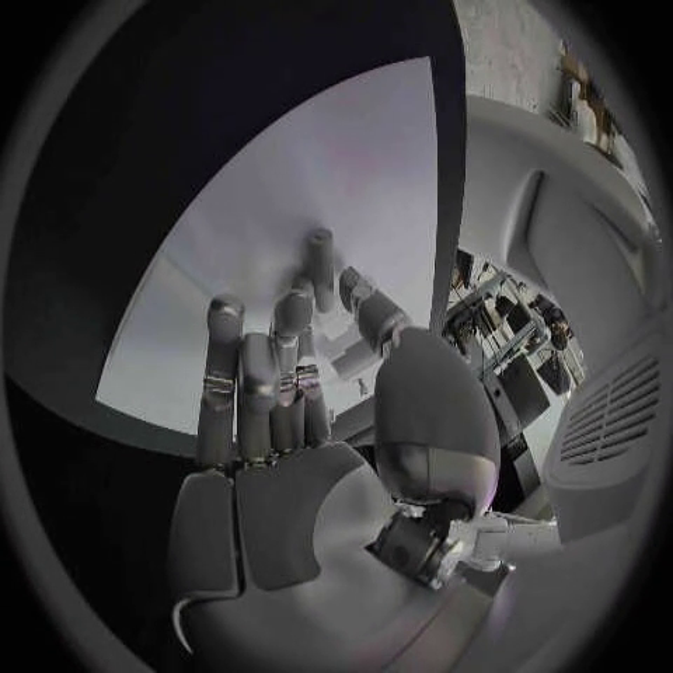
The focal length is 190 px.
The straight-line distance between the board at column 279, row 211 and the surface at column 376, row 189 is 6 centimeters.
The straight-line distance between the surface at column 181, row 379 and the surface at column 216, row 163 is 15 centimeters.
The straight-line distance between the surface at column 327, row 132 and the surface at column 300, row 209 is 4 centimeters.
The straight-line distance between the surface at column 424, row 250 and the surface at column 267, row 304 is 13 centimeters.
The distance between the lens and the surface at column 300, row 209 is 9 centimeters.
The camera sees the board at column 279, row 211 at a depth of 9 centimeters.
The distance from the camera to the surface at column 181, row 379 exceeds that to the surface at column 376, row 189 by 4 centimeters.
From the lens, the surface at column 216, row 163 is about 7 centimeters away.
